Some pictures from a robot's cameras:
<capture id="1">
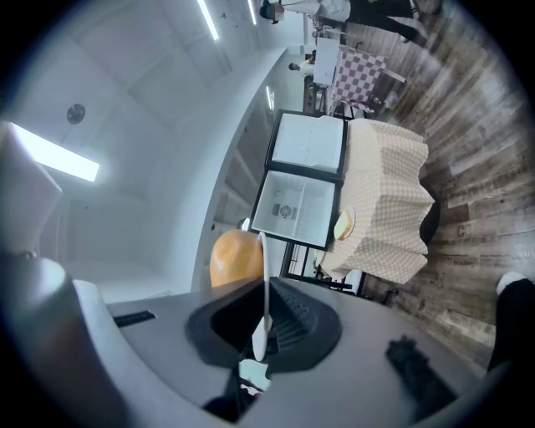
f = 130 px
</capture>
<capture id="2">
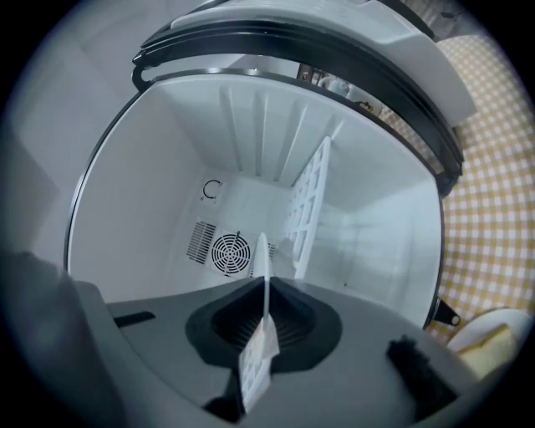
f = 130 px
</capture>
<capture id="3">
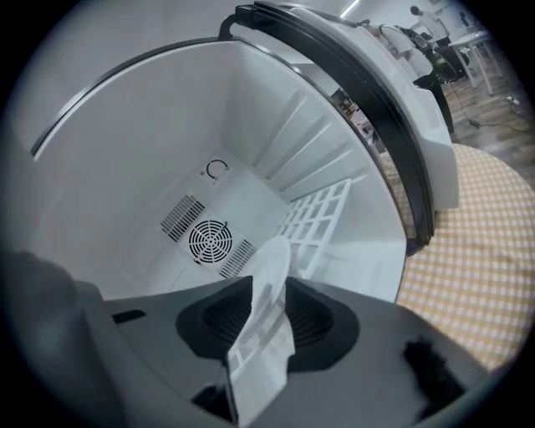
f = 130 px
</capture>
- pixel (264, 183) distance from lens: 28.1 centimeters
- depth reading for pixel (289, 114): 13.5 centimeters
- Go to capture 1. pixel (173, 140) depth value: 204.0 centimeters
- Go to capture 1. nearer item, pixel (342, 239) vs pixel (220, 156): pixel (342, 239)
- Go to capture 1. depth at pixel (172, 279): 153.0 centimeters
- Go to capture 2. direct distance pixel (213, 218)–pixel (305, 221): 20.3 centimeters
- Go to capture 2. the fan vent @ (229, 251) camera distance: 24.5 centimeters
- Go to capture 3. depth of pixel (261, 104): 13.9 centimeters
